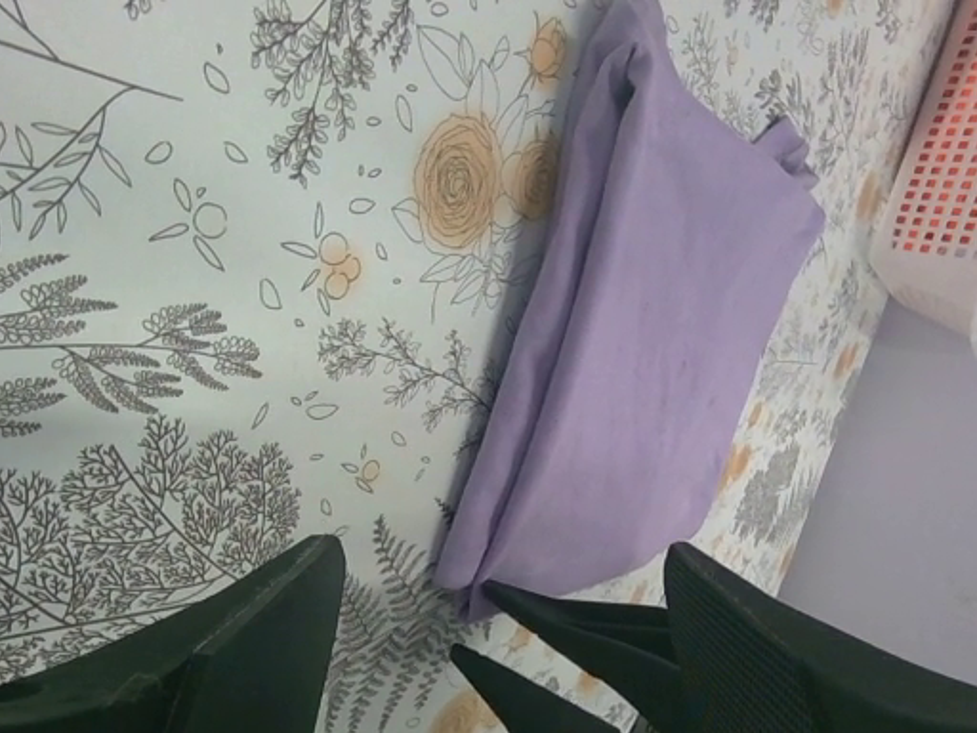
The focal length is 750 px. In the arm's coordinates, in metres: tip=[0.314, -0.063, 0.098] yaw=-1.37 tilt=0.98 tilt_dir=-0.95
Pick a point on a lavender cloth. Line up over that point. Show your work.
Lavender cloth: pixel (685, 228)
Spot straight below the gripper: (236, 434)
Gap right in the image ~ 0.200 m
Gap up in the image ~ 0.020 m
Image right, in the arm's axes = (cos(yaw), sin(yaw)) = (cos(-1.37), sin(-1.37)) = (0.199, -0.980)
Image up, in the arm's axes = (-sin(yaw), cos(yaw)) = (0.980, 0.199)
Move = gap right * image right + gap up * image up = 0.200 * (0.199, -0.980) + 0.020 * (0.980, 0.199) = (0.059, -0.192) m
Goal = tip + move = (0.314, -0.063) + (0.059, -0.192) = (0.373, -0.255) m
Length of the move = sqrt(0.059**2 + (-0.192)**2) = 0.201 m
Lined up before moving (within 0.02 m)? 0.201 >= 0.02, so no
